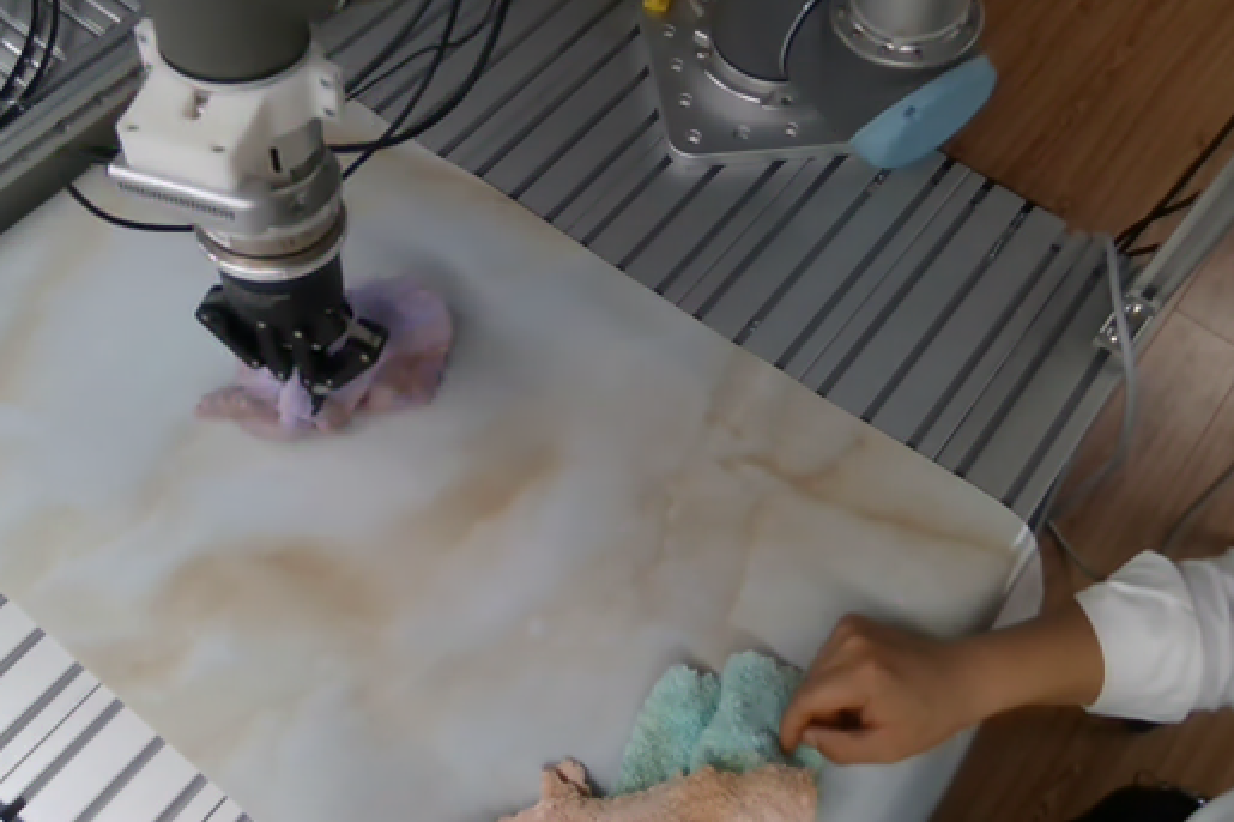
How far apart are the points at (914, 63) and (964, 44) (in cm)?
4.0
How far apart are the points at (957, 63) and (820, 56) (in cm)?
10.8
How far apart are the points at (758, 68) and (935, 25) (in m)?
0.212
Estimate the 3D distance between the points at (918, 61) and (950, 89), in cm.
3.9
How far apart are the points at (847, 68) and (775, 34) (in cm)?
9.4
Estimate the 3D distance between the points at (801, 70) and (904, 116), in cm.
10.8
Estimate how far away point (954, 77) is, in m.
0.834
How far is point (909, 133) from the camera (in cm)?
86.7
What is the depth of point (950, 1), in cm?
77.9
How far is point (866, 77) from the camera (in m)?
0.849
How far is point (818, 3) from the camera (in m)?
0.892
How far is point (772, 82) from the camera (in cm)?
99.7
